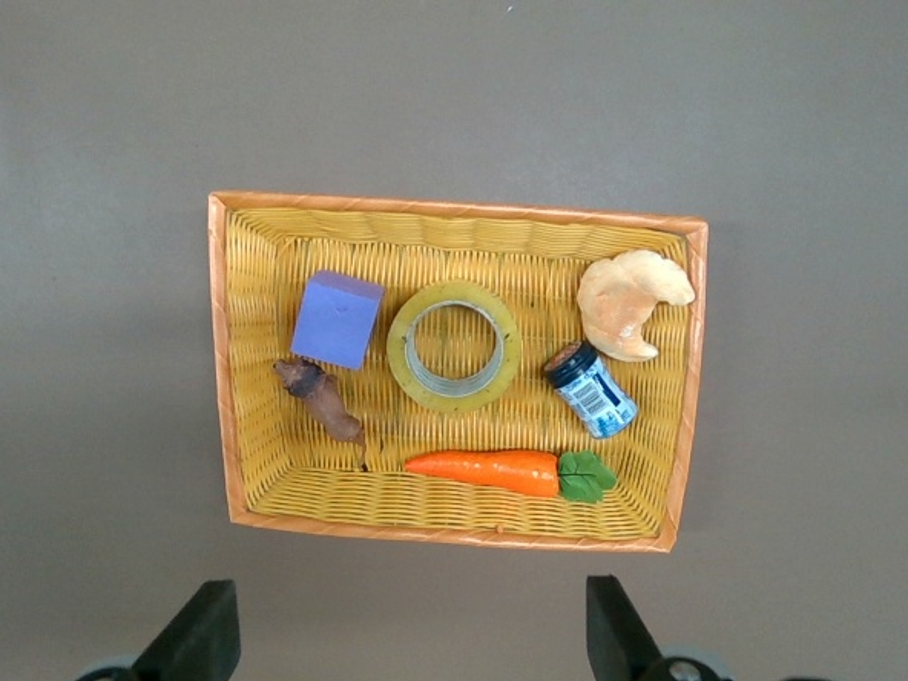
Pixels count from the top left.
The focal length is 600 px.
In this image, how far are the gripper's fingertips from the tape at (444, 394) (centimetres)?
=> about 34.3 cm
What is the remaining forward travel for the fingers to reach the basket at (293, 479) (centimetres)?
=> about 38.4 cm
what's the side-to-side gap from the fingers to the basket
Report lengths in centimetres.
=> 13.4 cm left
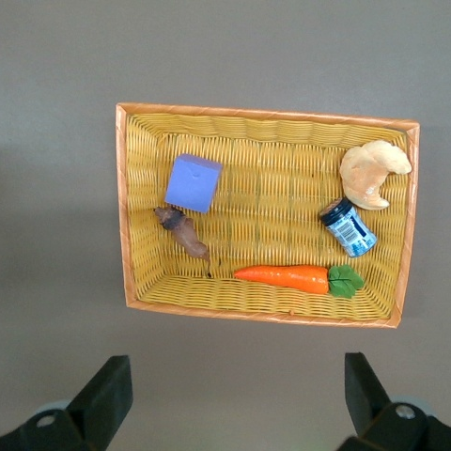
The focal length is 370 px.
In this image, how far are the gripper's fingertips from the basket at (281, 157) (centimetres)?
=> about 39.9 cm
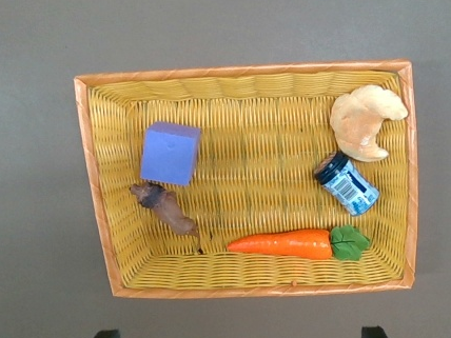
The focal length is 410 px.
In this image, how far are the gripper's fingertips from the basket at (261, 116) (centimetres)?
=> about 39.9 cm
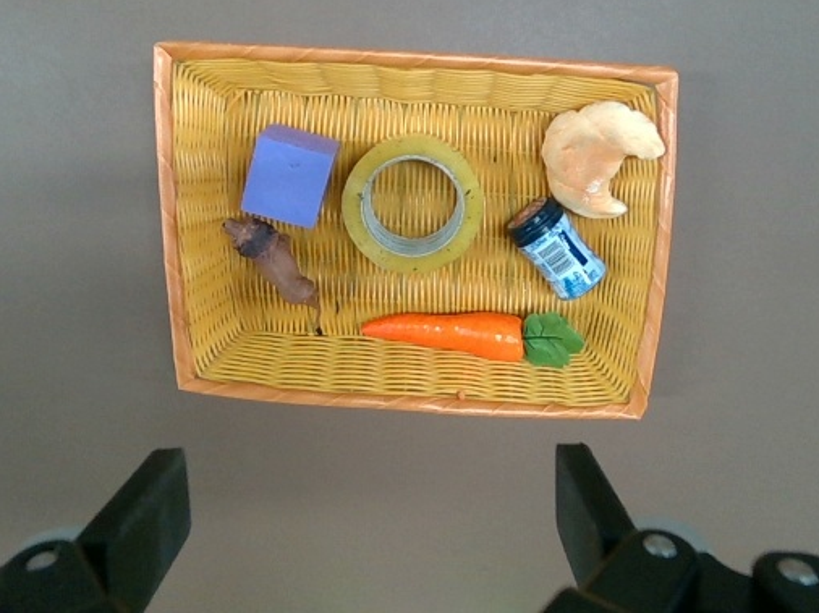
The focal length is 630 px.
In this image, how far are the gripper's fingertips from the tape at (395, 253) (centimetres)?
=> about 34.5 cm
